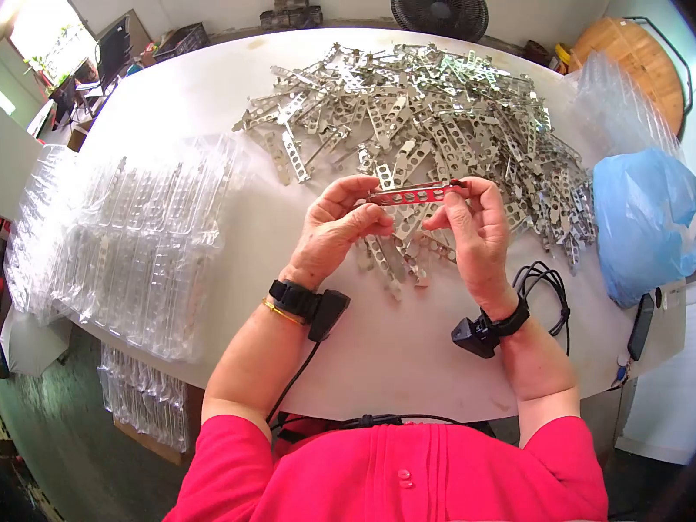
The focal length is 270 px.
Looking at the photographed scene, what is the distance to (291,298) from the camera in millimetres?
320

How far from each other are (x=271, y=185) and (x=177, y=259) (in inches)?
7.75

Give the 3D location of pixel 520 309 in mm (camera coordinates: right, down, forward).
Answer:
(202, 59, 262)

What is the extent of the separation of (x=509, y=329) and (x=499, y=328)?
0.013 m

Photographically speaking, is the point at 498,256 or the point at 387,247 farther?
the point at 387,247

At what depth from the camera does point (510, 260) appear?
0.383 meters

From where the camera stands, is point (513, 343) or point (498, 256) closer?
point (498, 256)

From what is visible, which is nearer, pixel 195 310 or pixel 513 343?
pixel 513 343

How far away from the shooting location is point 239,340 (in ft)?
1.012

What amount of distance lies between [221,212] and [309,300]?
0.193 meters

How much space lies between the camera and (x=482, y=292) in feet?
0.885

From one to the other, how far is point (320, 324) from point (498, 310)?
0.725 feet

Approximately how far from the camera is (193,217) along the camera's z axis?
1.116 ft

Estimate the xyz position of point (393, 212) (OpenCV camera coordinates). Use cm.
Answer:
(6.7, -7.1, 38.6)

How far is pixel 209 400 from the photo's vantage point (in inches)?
11.05

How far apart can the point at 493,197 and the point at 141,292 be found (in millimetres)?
497

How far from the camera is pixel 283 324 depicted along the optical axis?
0.318 metres

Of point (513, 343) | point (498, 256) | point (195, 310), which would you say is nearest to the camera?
point (498, 256)

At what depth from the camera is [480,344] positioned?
30.2cm

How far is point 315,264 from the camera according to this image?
1.062 ft

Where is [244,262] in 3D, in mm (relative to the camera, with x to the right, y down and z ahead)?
(-169, 4, 415)

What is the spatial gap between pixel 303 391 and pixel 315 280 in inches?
6.53

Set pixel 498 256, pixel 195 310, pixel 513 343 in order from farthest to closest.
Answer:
pixel 195 310, pixel 513 343, pixel 498 256
